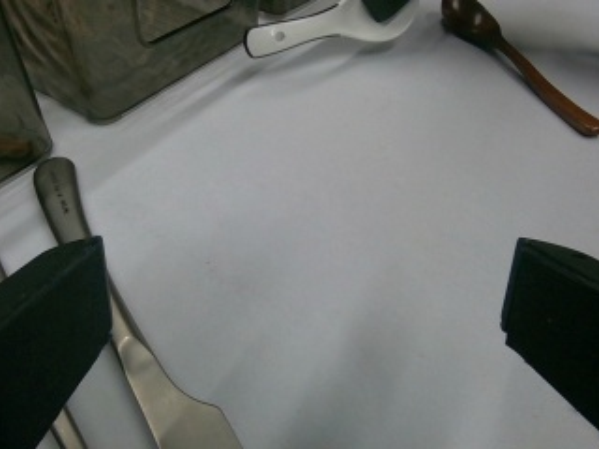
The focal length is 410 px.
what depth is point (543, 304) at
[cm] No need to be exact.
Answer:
8 centimeters
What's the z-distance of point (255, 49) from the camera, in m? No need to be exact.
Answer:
0.27 meters
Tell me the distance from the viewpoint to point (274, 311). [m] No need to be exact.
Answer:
0.16 meters
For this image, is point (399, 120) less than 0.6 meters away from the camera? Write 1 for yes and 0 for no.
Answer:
1
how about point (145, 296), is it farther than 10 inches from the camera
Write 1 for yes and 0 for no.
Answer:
0
